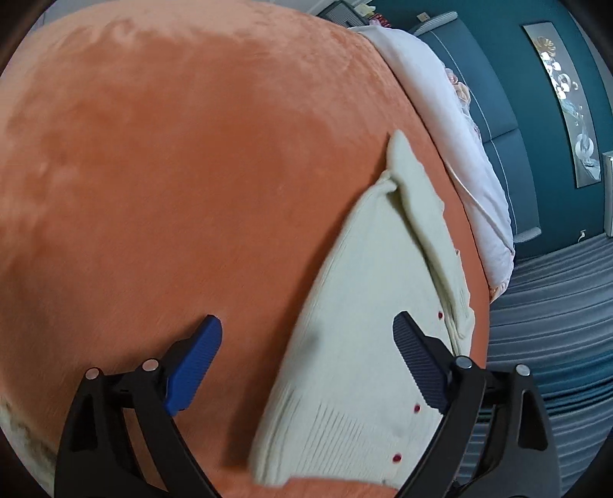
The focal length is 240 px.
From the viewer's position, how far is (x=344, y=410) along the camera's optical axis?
161 mm

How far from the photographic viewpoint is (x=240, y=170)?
14.3 cm

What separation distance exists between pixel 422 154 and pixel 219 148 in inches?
22.28

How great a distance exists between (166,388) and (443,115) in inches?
38.48

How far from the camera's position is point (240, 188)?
141 mm

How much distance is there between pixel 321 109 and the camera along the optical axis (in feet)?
0.752

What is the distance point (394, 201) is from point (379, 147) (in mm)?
89

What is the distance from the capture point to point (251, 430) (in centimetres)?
10.8

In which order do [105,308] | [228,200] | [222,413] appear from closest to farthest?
[105,308] < [222,413] < [228,200]

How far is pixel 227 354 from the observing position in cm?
11.2

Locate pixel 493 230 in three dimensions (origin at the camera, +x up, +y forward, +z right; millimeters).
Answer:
(103, 946, 994)

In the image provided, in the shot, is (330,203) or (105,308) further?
(330,203)

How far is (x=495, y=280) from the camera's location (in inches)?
45.39

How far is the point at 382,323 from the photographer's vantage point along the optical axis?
8.81 inches

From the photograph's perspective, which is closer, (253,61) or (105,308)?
(105,308)

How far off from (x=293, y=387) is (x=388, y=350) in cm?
13.3

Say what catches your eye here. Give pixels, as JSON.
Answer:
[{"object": "teal headboard", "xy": [494, 104]}]

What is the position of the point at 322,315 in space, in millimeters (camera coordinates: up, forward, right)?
(-46, 163, 13)
